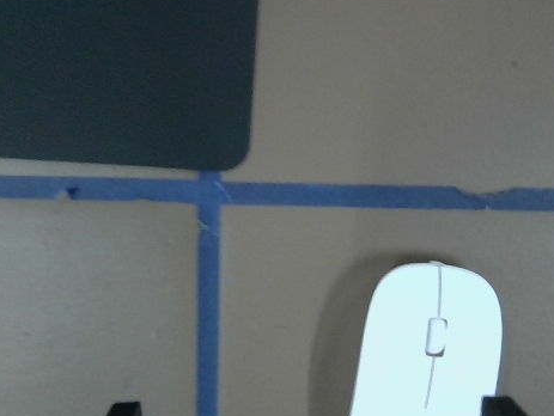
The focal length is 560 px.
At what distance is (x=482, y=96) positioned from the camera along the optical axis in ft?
0.74

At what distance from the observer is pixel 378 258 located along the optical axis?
0.24 m

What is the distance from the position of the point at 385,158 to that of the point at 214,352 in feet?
0.37

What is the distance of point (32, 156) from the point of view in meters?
0.23

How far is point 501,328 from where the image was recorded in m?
0.25

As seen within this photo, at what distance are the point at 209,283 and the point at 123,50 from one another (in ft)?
0.34

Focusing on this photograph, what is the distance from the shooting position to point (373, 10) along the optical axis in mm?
217

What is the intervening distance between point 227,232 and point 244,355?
5.7cm

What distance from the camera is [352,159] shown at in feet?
0.75

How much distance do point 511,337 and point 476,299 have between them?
0.04 meters

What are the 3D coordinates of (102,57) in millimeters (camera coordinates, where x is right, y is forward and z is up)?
(-69, 218, 59)

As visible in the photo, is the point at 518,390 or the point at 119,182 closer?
the point at 119,182

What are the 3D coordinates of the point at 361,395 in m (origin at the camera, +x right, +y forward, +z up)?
(0.035, 0.228, -0.077)

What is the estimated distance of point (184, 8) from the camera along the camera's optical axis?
21.4cm

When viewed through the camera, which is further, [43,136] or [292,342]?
[292,342]

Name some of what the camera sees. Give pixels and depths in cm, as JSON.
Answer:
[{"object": "mouse", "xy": [425, 379], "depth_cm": 22.7}]

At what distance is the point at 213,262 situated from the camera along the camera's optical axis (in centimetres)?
23.9

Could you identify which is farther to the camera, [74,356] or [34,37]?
[74,356]
